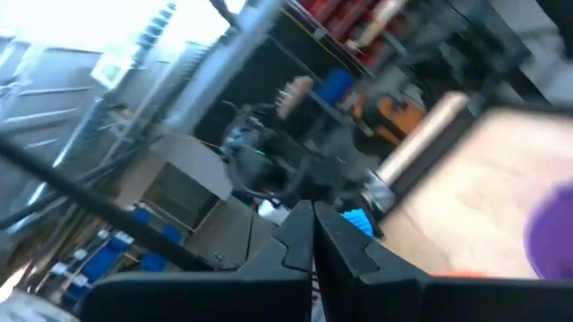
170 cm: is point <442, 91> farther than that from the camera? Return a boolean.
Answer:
True
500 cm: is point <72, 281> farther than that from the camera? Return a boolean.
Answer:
False
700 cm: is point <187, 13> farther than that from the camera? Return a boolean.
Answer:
False
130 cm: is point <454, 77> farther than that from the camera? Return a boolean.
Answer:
True
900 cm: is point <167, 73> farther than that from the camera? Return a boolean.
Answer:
False
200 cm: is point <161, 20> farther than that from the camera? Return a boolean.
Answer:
True
